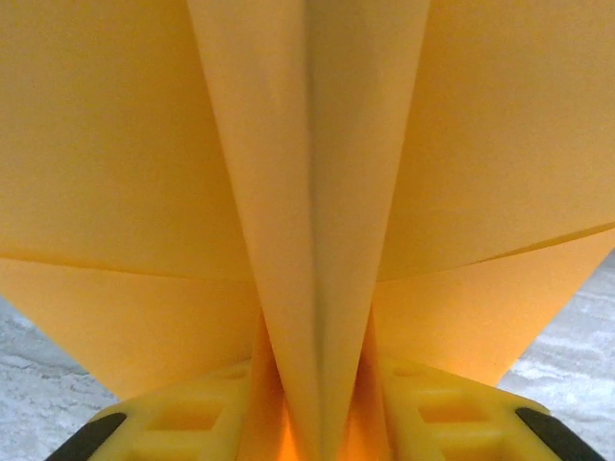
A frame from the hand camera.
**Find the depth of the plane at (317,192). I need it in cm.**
About 5.9 centimetres.

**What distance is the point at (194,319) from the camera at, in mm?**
I'd estimate 86 millimetres.

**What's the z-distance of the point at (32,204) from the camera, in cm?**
The depth is 7.6 centimetres.

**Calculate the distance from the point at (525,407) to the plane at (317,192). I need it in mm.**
Around 50 millimetres, point to point.

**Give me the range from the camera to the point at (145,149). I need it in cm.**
I'd estimate 7.5 centimetres.

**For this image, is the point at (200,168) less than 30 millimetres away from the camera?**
No

